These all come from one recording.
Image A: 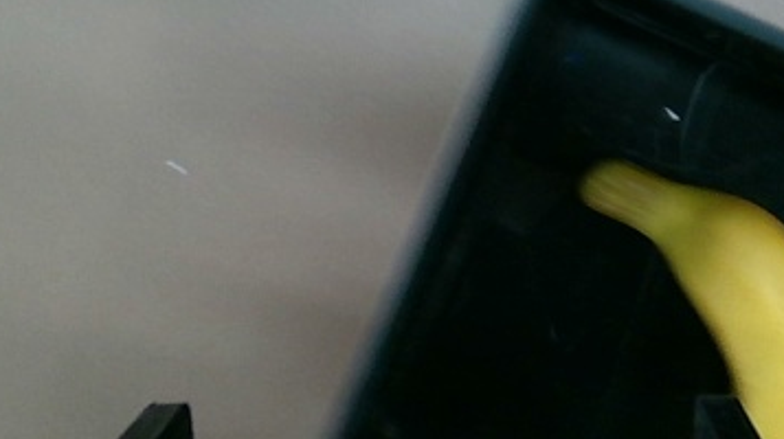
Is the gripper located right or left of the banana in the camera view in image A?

left

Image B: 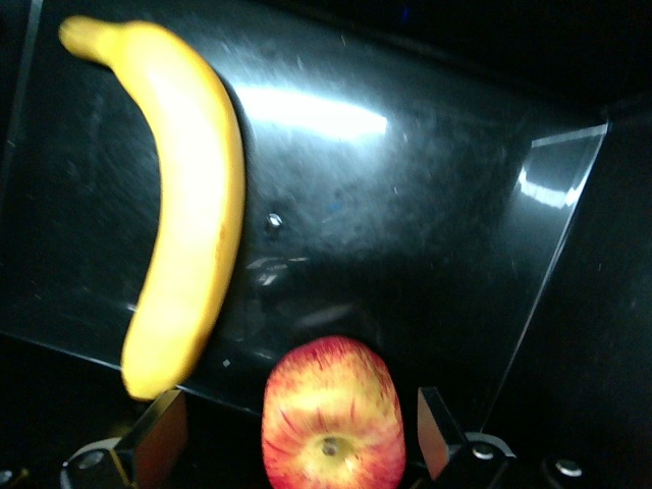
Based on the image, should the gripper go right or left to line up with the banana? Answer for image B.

left

